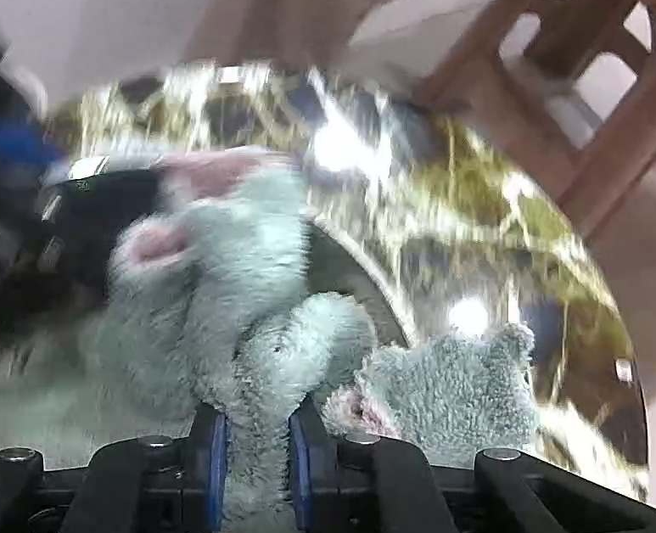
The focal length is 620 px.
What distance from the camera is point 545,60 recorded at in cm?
106.1

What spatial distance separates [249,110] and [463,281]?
0.11 meters

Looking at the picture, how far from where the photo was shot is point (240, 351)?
12.6cm

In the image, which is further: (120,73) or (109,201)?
(120,73)

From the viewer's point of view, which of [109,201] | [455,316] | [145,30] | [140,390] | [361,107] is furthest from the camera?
[145,30]

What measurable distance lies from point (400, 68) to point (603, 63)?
0.46m

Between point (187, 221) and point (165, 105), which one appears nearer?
point (187, 221)

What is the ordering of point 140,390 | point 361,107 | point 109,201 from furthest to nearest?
point 361,107
point 109,201
point 140,390

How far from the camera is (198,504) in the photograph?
0.09 m

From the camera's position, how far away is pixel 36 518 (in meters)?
0.08

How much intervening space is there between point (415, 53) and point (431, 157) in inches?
32.33

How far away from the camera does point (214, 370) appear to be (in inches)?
4.89

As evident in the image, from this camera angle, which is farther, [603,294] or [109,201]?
[603,294]

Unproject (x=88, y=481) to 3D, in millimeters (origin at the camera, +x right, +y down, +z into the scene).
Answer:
(-33, 30, 80)

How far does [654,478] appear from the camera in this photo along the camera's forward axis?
75.8cm

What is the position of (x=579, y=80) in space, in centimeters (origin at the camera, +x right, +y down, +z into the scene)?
(48.1, -34.7, 110.1)

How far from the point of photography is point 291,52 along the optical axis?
0.66 metres

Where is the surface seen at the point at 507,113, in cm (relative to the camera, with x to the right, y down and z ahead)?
(24.5, -20.5, 82.2)

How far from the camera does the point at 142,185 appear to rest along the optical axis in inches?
6.20

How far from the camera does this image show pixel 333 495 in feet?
0.30

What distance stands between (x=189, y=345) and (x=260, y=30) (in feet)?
1.90

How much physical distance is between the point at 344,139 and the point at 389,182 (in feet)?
0.09
